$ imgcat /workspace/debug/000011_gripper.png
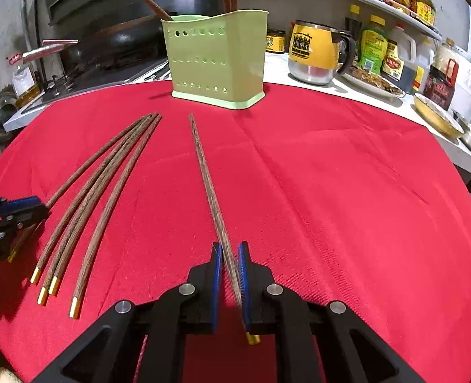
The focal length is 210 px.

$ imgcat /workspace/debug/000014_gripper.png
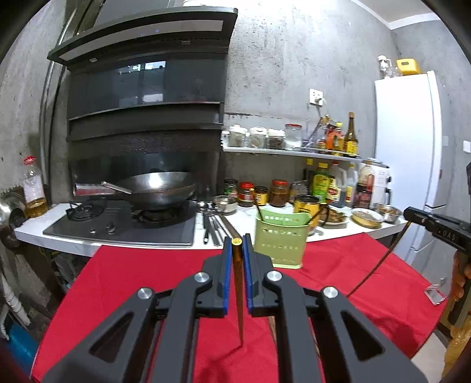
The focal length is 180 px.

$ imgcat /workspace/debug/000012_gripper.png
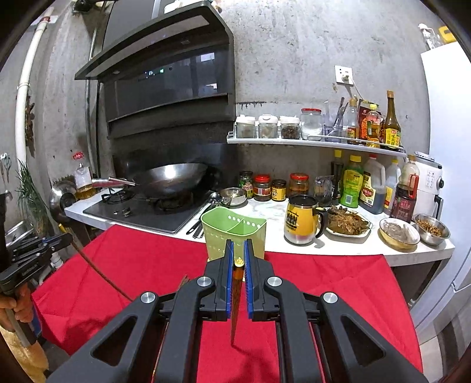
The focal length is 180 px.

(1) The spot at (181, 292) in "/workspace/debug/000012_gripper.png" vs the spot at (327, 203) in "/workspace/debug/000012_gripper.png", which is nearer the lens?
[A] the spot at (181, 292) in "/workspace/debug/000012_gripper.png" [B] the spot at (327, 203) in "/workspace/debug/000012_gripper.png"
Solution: A
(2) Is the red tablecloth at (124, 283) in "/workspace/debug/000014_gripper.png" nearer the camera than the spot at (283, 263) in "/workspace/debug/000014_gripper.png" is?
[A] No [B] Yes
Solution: B
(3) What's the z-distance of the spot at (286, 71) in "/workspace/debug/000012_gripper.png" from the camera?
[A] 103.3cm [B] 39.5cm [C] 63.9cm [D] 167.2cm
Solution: C
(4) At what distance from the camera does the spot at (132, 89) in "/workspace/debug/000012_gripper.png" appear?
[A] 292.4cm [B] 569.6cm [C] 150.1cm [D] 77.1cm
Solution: D
